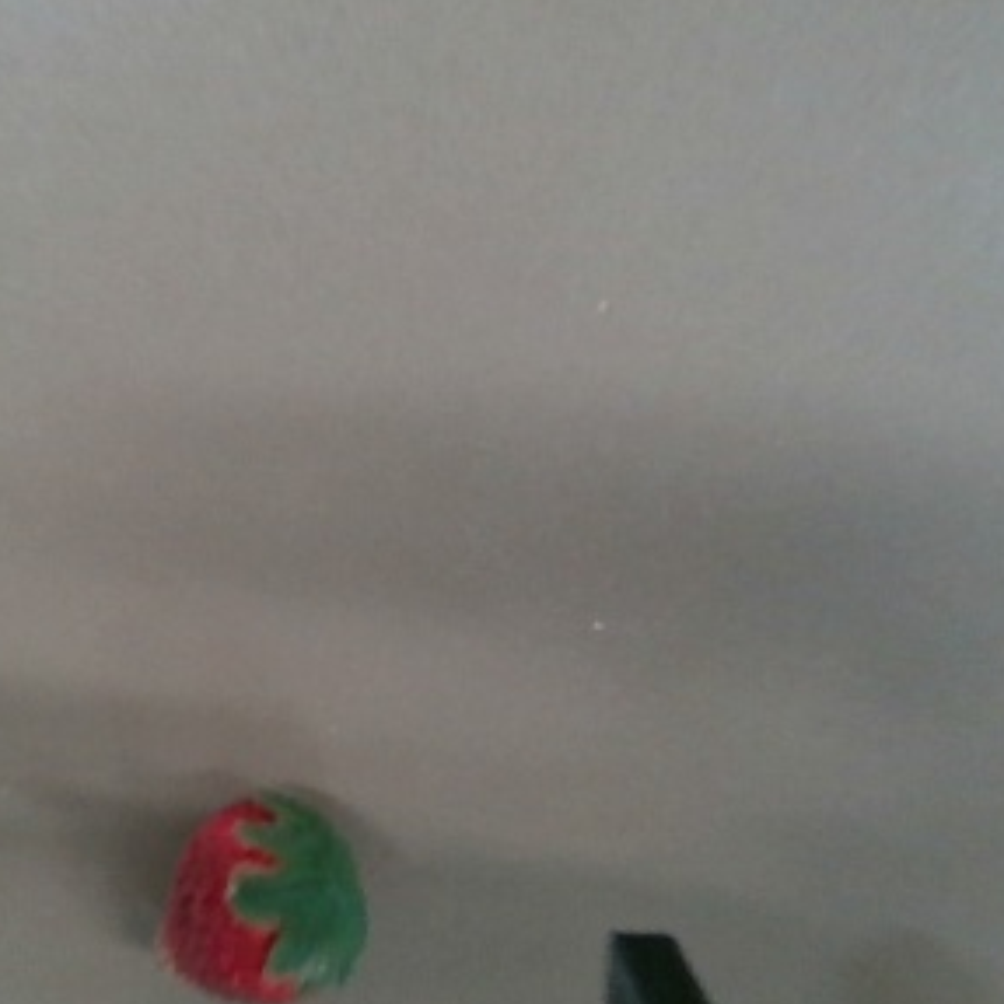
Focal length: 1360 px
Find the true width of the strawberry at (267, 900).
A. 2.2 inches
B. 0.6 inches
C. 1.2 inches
C
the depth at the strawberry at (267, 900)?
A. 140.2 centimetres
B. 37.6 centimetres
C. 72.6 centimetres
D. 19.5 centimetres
D
